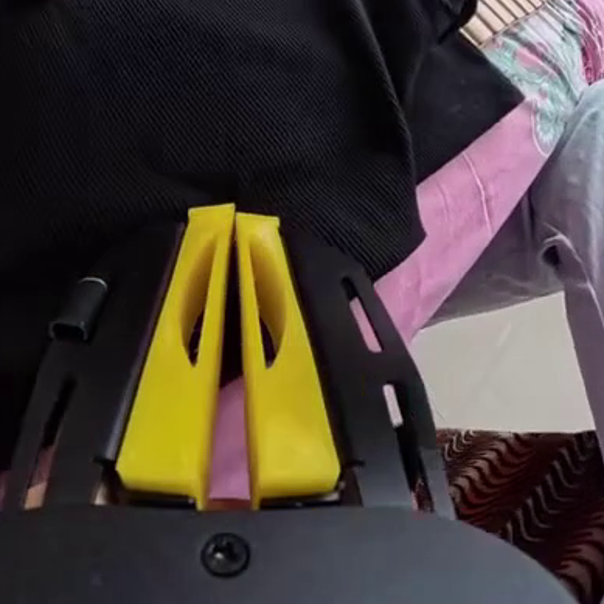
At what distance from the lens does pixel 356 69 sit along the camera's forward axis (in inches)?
7.59

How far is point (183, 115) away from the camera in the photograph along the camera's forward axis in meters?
0.16

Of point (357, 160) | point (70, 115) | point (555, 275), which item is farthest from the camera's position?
point (555, 275)

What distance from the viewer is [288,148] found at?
17.6 cm

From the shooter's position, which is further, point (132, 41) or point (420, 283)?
point (420, 283)

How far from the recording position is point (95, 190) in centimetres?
14.7

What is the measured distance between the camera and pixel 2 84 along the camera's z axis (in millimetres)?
139

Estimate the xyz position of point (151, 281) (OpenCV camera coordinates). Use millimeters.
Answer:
(-33, -4, 92)

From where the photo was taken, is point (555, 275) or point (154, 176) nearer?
point (154, 176)

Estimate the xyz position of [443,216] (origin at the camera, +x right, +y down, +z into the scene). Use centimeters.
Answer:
(7.9, -4.4, 23.3)

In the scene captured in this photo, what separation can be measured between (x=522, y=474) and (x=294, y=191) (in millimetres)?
320

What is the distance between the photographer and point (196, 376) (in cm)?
7.9

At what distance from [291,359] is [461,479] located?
0.38 metres

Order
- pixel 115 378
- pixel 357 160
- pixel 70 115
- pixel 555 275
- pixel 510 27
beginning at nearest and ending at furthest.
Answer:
pixel 115 378, pixel 70 115, pixel 357 160, pixel 510 27, pixel 555 275

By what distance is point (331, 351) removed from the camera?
0.282 ft

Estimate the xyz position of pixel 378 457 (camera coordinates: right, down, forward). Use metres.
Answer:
(0.013, 0.026, 0.071)

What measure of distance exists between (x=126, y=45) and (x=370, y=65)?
117 millimetres

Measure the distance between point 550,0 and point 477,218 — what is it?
0.28 m

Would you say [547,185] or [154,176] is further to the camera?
[547,185]

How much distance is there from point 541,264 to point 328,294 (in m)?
0.34

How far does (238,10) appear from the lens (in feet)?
0.59

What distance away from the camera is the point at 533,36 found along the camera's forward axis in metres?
0.29

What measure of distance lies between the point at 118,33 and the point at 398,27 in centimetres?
14.3
